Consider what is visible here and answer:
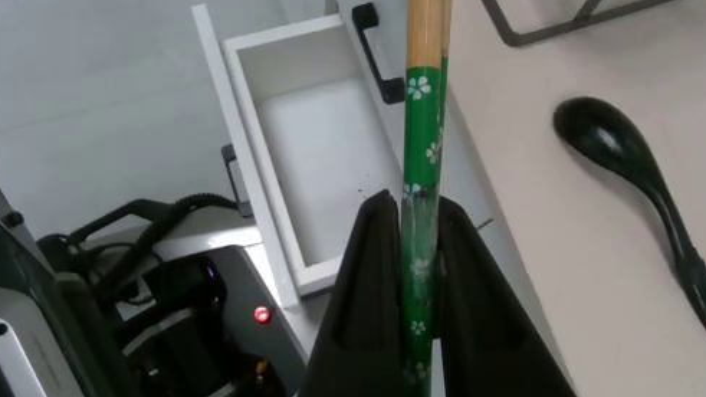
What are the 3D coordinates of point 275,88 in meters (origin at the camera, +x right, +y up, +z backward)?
(-0.109, 0.156, -0.684)

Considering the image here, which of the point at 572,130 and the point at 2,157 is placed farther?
the point at 2,157

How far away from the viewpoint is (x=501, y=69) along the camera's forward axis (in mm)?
267

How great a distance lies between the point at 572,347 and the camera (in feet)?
0.74

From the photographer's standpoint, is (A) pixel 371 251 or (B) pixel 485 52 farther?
(B) pixel 485 52

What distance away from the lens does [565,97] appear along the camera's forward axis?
265 millimetres

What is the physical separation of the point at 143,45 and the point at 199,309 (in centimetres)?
66.1

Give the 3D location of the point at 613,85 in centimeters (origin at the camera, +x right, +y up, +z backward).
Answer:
(15.3, 6.6, -26.9)

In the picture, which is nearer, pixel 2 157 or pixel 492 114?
pixel 492 114

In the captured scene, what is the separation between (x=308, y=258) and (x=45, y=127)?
2.536ft

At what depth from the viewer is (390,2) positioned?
1.208 ft

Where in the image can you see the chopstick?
(426, 49)

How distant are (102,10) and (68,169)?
0.39 metres

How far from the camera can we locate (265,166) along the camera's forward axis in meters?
0.55

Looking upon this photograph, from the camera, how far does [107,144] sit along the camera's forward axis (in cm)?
105.3

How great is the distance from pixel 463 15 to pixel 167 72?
966 mm

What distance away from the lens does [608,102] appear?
266 millimetres

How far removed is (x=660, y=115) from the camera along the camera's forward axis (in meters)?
0.27
